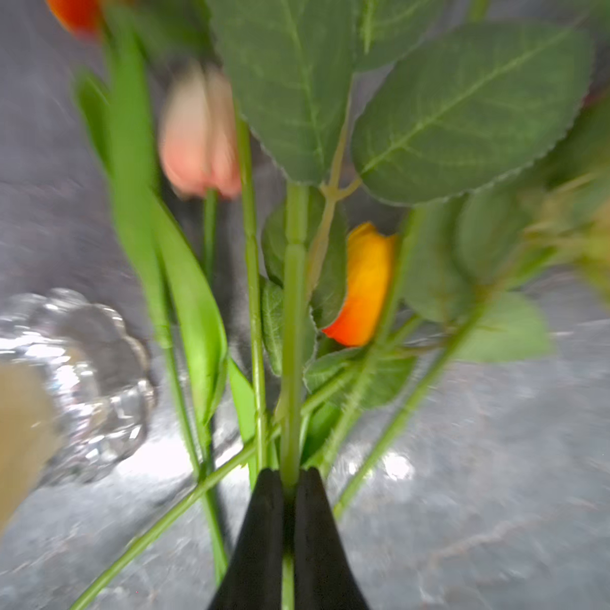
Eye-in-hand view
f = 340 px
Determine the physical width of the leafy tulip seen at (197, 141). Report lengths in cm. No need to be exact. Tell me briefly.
Close to 3 centimetres.

